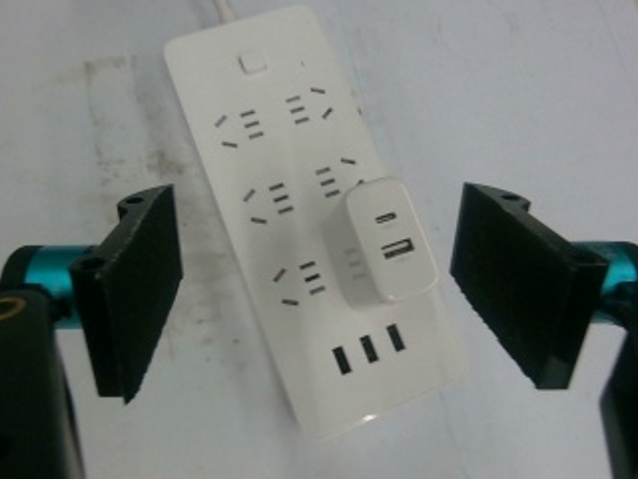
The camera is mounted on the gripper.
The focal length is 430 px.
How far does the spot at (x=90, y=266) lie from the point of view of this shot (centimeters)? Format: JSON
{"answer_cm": 7.4}
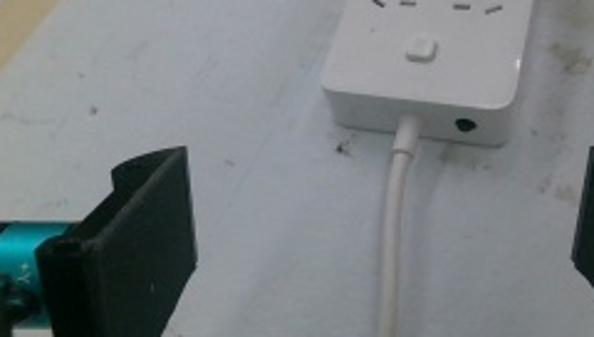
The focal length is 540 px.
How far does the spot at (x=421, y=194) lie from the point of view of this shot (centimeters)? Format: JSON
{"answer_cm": 23.4}
